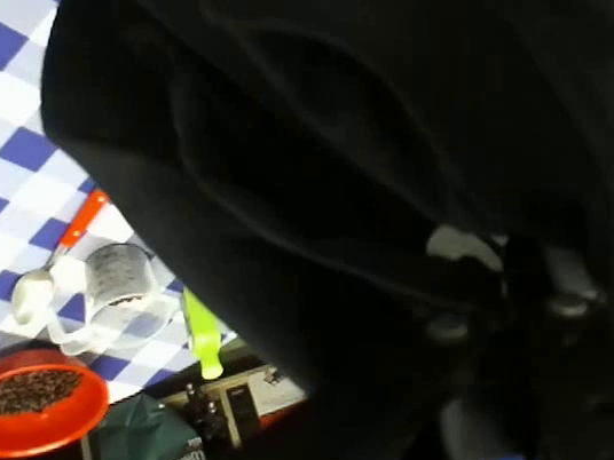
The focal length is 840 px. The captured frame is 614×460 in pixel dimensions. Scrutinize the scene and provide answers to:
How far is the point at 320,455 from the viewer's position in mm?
98

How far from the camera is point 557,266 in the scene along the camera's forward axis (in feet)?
0.476

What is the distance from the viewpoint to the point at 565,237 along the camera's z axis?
15.0 cm

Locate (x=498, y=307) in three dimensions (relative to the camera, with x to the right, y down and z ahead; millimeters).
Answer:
(35, 14, 151)

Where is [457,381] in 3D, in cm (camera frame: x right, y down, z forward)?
(2.0, 2.0, 11.0)

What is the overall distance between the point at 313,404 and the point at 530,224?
0.067 metres

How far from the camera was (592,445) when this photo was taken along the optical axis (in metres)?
0.090

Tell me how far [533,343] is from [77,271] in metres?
0.877

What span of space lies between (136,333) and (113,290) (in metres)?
0.129

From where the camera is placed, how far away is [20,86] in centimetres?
77.3

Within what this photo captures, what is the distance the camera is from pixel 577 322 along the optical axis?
12.1cm

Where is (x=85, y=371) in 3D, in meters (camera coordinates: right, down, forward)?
(-0.256, 0.165, 1.057)

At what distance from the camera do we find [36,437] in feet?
3.526

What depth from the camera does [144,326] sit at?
1046 mm

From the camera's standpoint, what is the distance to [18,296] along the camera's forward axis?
3.091ft
